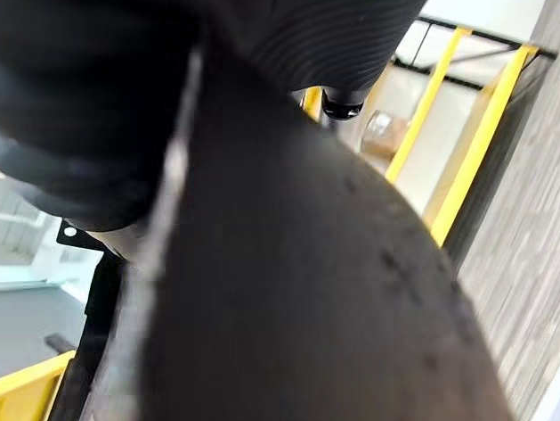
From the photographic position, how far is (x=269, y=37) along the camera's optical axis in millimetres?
64

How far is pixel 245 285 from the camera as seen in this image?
4.3 centimetres

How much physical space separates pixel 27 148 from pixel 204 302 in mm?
49

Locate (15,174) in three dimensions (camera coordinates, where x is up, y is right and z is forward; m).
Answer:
(0.008, -0.058, 0.059)

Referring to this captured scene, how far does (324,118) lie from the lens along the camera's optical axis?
11.7cm

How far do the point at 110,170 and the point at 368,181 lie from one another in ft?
0.195

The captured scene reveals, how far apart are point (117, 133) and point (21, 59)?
0.018 m

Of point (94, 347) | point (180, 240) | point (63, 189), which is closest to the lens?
point (180, 240)

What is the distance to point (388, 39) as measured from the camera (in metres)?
0.076

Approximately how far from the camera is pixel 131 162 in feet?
0.208

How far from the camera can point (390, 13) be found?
0.071 metres

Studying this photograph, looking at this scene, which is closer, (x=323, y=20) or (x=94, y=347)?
(x=323, y=20)

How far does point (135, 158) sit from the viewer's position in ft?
0.206

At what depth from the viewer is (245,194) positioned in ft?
0.162

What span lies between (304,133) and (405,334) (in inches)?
1.79

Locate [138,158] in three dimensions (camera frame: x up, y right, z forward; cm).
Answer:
(1.2, -3.2, 6.3)

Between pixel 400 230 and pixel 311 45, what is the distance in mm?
49

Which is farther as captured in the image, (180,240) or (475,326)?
(475,326)

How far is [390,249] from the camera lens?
0.062 meters

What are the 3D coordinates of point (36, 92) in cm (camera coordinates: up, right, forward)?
(2.0, -4.0, 4.5)

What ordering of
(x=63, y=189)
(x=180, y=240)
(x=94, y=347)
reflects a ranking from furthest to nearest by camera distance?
1. (x=94, y=347)
2. (x=63, y=189)
3. (x=180, y=240)

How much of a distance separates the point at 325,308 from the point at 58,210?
72mm

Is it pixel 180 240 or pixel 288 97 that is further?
pixel 288 97
